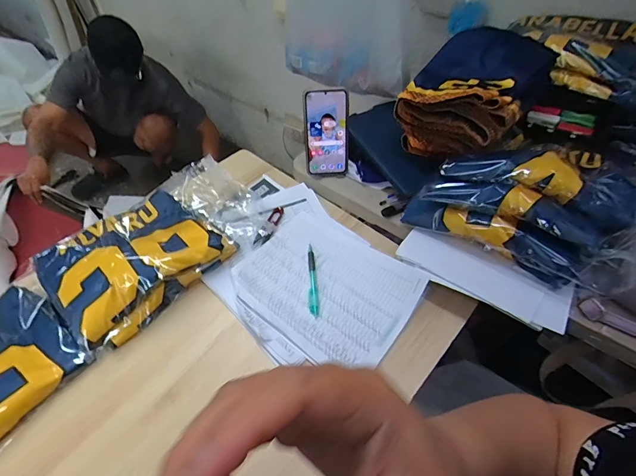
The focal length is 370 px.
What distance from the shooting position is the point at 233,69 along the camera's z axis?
177.3cm

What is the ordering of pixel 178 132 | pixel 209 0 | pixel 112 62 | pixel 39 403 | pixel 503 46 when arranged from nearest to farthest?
pixel 39 403
pixel 503 46
pixel 112 62
pixel 209 0
pixel 178 132

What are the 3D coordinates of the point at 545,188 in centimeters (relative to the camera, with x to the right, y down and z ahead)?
(31.9, -7.0, 51.7)

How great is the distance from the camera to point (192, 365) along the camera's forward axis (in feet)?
1.799

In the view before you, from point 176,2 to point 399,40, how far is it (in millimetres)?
1629

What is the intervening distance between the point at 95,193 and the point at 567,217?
7.003 ft

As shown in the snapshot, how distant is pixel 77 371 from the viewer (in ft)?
1.700

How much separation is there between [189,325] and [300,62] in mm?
622

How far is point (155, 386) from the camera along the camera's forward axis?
0.524 metres

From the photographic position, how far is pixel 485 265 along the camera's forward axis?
0.578 m

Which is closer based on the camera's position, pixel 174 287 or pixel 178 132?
pixel 174 287

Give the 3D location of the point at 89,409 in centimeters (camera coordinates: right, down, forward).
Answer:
(-30.7, 23.1, 49.6)

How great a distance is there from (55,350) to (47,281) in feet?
0.368

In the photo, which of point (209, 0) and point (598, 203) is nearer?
point (598, 203)

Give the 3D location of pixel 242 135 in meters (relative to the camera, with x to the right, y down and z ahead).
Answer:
(-0.436, -0.595, 2.136)

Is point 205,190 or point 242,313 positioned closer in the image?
point 242,313

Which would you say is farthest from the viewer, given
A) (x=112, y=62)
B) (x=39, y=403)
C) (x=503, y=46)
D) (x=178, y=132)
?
(x=178, y=132)

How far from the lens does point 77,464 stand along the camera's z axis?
0.458 metres

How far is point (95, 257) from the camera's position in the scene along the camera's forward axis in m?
0.561

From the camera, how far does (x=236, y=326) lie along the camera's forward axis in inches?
22.88

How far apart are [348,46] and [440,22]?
32.9 cm

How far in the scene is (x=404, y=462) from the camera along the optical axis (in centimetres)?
13.6

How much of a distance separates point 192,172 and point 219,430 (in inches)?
25.78
